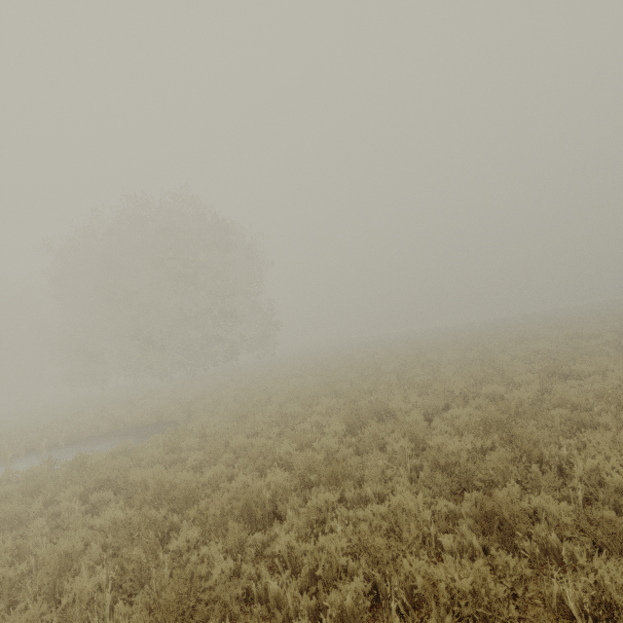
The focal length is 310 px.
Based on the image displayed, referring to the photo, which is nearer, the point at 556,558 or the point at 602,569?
the point at 602,569

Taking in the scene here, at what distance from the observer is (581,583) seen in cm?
301

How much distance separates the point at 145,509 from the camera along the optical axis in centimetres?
517

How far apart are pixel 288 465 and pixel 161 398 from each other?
16.0 meters

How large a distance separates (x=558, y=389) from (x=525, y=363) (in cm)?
602

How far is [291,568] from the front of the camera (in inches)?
155

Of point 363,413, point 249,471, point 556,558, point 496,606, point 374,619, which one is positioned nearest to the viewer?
point 496,606

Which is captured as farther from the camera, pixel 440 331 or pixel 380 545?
pixel 440 331

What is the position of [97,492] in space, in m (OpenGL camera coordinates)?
(-4.99, -4.22, -7.28)

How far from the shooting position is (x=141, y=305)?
25484 millimetres

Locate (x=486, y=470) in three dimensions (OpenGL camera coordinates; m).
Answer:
(2.81, -2.56, -5.01)

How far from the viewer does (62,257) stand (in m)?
27.0

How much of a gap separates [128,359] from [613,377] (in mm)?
30942

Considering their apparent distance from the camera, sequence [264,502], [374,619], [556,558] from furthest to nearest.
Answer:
1. [264,502]
2. [556,558]
3. [374,619]

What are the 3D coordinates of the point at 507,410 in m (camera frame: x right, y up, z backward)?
(4.46, -2.25, -7.09)

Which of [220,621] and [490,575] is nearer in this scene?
[490,575]

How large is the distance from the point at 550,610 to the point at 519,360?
1216 centimetres

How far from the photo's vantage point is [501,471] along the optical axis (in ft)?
16.6

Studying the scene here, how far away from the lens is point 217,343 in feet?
87.7
